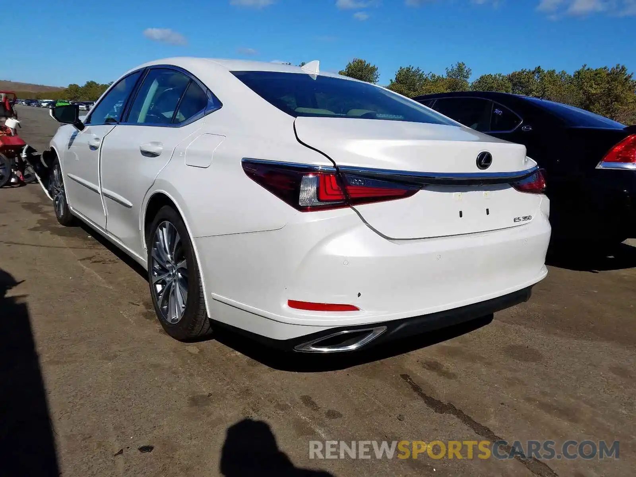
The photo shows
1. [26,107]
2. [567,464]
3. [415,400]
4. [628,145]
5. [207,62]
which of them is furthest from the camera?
[26,107]

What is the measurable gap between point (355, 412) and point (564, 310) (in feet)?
7.36

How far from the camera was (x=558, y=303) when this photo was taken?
400cm

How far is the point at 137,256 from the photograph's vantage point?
3.46 meters

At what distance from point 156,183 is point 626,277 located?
169 inches

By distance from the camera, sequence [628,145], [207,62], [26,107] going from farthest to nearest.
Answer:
[26,107] → [628,145] → [207,62]

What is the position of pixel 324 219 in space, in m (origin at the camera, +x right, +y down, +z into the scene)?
(0.03, -0.08, 2.08)

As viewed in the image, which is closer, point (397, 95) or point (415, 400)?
point (415, 400)

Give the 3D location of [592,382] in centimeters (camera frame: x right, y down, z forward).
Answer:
(149, 78, 278)

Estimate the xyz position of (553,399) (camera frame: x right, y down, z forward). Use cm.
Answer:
(119, 81, 258)

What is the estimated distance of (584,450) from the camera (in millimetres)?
2193

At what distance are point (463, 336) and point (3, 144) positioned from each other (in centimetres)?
736

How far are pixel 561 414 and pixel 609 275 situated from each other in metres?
2.92

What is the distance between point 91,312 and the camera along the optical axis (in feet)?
11.1

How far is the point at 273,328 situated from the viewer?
2.24 metres

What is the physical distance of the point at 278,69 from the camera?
3268 millimetres

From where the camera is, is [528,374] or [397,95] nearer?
[528,374]

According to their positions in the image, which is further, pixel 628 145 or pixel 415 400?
pixel 628 145

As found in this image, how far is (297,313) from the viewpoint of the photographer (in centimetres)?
216

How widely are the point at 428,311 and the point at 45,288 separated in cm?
290

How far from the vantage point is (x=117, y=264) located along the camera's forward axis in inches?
174

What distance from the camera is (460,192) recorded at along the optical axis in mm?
2375

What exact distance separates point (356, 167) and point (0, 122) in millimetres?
8843
